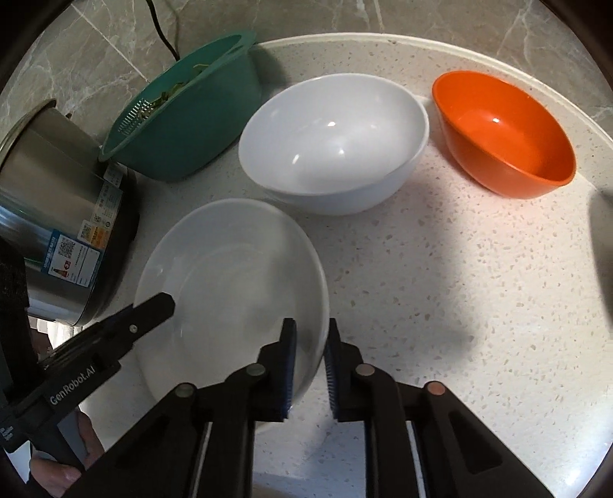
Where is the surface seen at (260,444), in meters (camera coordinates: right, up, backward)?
(-0.033, -0.123, -0.126)

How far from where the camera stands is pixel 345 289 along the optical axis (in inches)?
5.57

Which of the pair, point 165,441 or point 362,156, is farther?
point 362,156

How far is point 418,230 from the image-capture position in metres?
0.14

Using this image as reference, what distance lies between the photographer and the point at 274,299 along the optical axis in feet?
0.50

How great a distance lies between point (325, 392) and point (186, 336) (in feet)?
0.37

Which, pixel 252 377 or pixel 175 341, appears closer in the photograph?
pixel 252 377

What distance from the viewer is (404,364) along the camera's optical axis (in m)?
0.12

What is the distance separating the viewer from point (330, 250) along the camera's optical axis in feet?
0.50

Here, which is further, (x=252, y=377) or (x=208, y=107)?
(x=208, y=107)

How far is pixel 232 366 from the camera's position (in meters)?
0.15

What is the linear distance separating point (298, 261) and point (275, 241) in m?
0.02

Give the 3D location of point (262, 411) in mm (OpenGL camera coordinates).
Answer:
(-15, -48, -66)

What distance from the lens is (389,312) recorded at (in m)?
0.13

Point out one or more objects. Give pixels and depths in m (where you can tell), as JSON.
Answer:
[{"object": "orange bowl", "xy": [505, 133]}, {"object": "white bowl", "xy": [333, 141], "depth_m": 0.166}]

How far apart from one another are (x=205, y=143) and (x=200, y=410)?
22.0cm

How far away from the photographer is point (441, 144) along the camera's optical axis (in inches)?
5.86

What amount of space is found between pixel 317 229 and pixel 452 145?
4.35 inches
